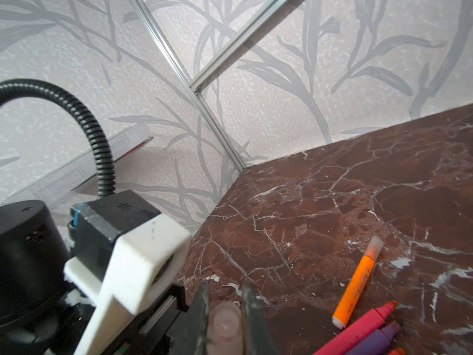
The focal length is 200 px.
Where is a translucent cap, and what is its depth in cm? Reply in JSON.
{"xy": [375, 244], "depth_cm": 29.0}
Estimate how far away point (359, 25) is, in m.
0.46
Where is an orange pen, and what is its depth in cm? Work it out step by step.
Pixel: (360, 277)
Opposite edges: (336, 326), (378, 237)
Size in the image = √((378 − 336)² + (326 − 237)²) = 98 px
Actual size ≈ 13.4 cm
Depth = focal length × actual size ÷ size in the image = 200 × 13.4 ÷ 98 = 27.3 cm
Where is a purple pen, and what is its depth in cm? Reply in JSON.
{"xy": [377, 340], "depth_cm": 21.2}
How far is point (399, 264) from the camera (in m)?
0.27
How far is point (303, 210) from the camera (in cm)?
45.4
